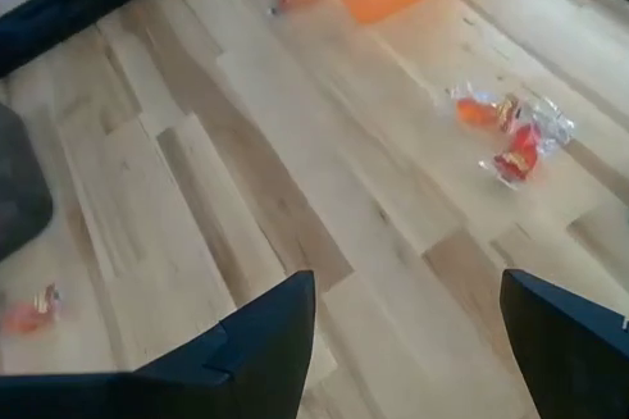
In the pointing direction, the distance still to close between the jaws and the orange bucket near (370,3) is 14 inches.
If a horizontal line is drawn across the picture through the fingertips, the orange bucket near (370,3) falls above it.
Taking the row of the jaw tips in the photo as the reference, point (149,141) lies above it.
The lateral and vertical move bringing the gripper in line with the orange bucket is 1 inch to the left and 4 inches up.
